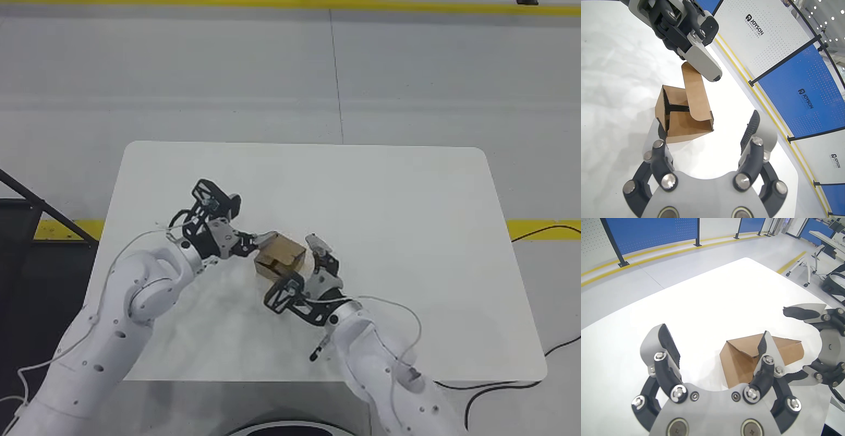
distance camera the point at [724, 40]
Round it.
The distance between the camera and the point at [724, 40] comes out to 208 centimeters.

What distance separates the point at [722, 35] from the camera? Round it.
The point at [722, 35] lies at roughly 205 centimeters from the camera.

i need the depth for the point at [807, 53]
Round it.
The point at [807, 53] lies at roughly 133 centimeters from the camera.

